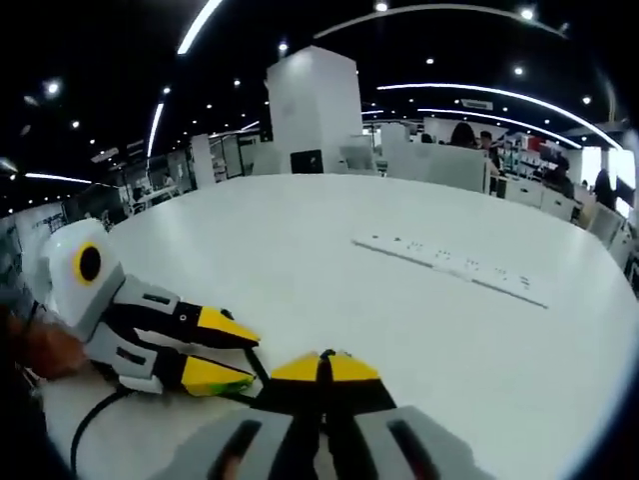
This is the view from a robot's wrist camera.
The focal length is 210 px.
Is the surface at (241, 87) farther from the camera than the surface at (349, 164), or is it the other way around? the surface at (241, 87)
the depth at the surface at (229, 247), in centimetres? about 34.0 cm
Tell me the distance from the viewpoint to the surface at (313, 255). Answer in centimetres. about 28.8 cm
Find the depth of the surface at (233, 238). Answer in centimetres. about 37.6 cm
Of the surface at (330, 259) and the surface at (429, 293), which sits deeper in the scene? the surface at (330, 259)
